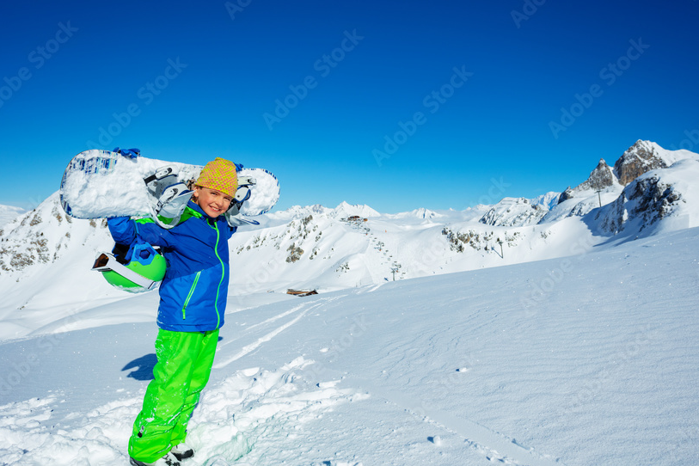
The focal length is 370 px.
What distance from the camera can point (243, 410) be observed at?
3.13 metres

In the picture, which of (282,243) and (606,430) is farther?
(282,243)

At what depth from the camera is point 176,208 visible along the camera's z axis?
2612 millimetres

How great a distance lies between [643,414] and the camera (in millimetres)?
2259

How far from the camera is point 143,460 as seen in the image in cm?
232

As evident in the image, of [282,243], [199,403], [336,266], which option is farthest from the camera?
[282,243]

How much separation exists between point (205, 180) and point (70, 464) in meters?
2.03

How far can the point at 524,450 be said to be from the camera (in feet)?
7.00

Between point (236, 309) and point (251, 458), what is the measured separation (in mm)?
10087

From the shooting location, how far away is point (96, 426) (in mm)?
2904

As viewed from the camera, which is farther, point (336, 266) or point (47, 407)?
point (336, 266)

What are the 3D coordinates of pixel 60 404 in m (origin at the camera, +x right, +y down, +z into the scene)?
(-2.71, 1.62, 3.52)

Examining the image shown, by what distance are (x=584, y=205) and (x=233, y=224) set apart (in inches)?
3280

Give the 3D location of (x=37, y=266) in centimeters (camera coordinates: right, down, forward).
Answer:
(-6416, 709, 7882)

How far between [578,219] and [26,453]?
50.5 metres

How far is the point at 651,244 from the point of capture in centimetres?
828

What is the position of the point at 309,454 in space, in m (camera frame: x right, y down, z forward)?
(-0.25, 1.41, 2.30)

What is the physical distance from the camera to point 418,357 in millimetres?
4133

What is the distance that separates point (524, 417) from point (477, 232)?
4147 cm

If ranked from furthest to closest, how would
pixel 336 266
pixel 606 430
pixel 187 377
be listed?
1. pixel 336 266
2. pixel 187 377
3. pixel 606 430

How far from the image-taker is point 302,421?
9.17 feet

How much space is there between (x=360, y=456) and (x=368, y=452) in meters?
0.07
